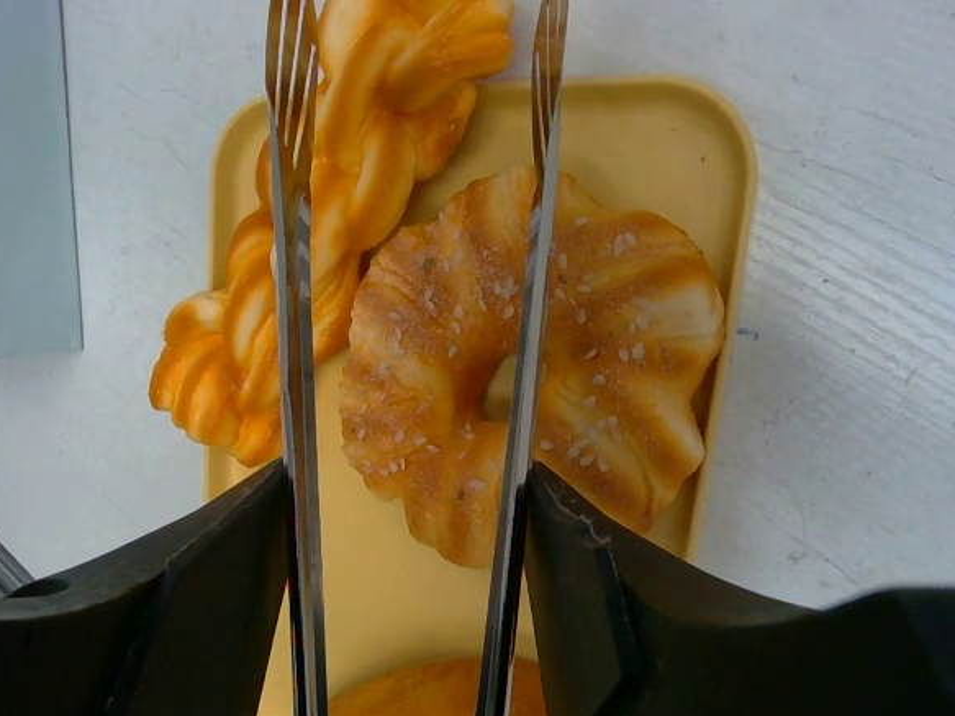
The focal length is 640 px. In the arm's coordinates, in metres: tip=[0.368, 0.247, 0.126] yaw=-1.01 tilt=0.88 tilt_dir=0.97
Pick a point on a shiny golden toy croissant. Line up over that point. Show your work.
Shiny golden toy croissant: pixel (400, 61)
Where the gripper would land: (544, 421)
Offset right in the image ≈ -0.036 m
Offset up in the image ≈ 0.121 m
Image right, in the arm's axes = (cos(yaw), sin(yaw)) = (cos(-1.01), sin(-1.01)) = (0.532, -0.847)
Image up, in the arm's axes = (-sin(yaw), cos(yaw)) = (0.847, 0.532)
Move = offset right × image right + offset up × image up = -0.036 × (0.532, -0.847) + 0.121 × (0.847, 0.532) = (0.083, 0.095) m
New position = tip + move = (0.368, 0.247) + (0.083, 0.095) = (0.451, 0.342) m
Length of the move = √(0.083² + 0.095²) = 0.126 m
Lined up before moving (within 0.02 m)? 0.126 ≥ 0.02, so no
